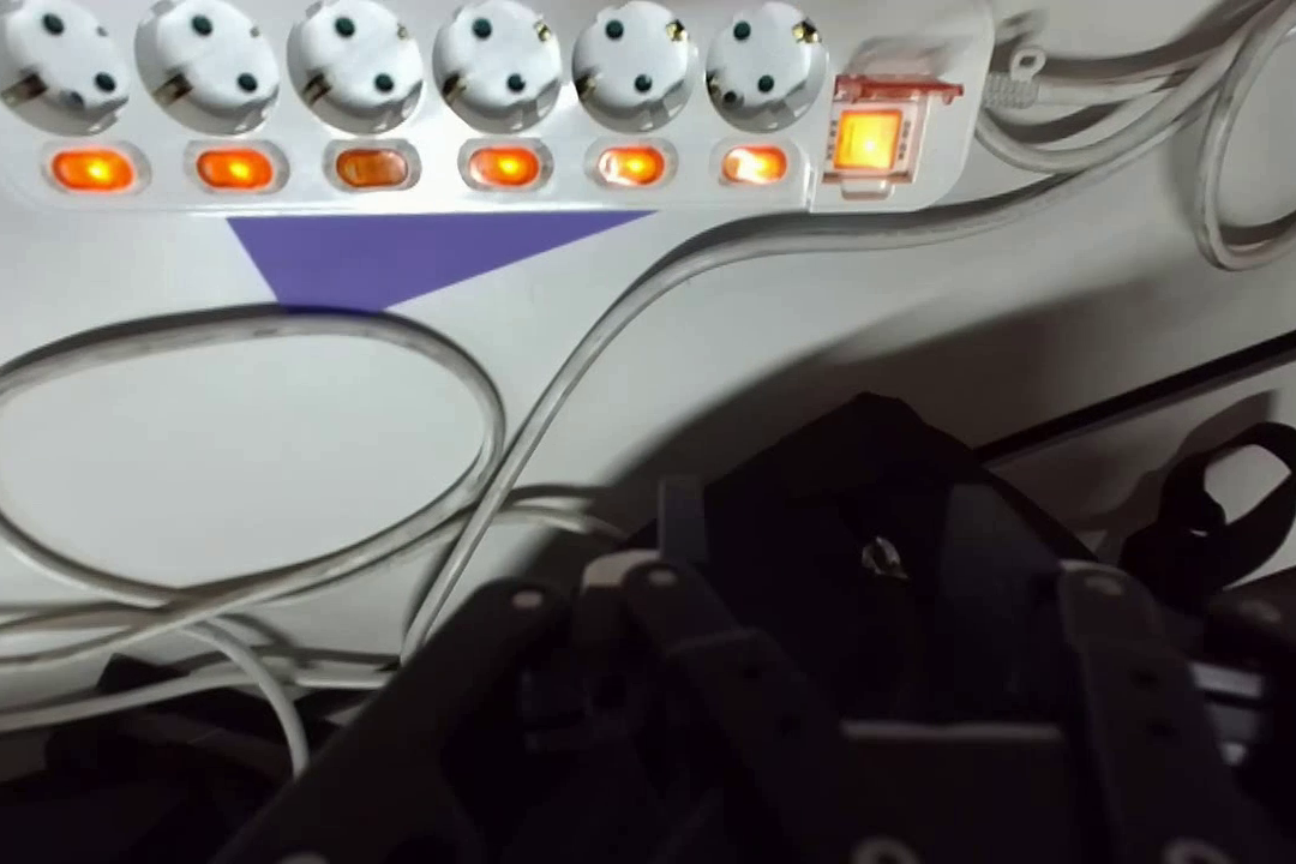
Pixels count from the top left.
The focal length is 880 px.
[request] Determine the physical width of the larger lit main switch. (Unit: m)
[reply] 0.022
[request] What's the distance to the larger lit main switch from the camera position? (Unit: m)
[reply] 0.298
